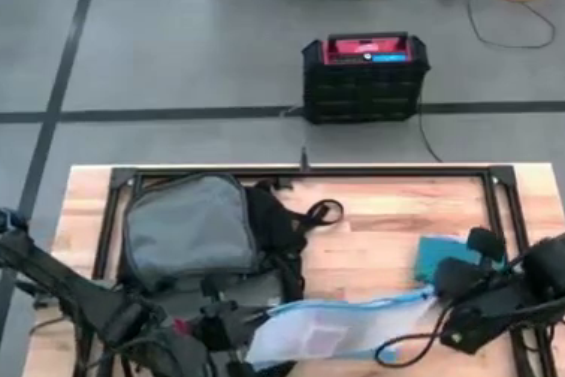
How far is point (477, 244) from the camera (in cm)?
71.1
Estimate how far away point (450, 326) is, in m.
0.688
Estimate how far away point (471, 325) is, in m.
0.585
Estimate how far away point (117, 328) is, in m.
0.642
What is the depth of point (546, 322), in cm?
90.3
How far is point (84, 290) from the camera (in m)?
0.655
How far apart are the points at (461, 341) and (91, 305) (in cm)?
51.9
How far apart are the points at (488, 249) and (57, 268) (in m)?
0.618
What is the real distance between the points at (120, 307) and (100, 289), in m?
0.038
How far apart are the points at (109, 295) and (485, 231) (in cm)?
55.0
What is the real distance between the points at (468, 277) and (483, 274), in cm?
2.2
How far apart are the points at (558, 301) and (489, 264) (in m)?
0.157
